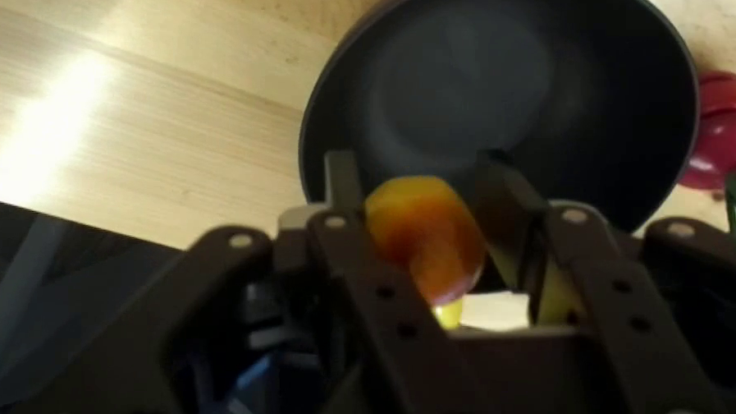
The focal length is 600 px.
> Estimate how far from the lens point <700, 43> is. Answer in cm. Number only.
30.6
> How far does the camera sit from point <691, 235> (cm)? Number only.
12.4
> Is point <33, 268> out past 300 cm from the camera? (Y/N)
N
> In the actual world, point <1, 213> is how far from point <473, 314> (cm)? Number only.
138.4
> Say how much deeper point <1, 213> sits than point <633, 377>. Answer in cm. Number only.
133.7
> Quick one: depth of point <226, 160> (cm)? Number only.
33.4
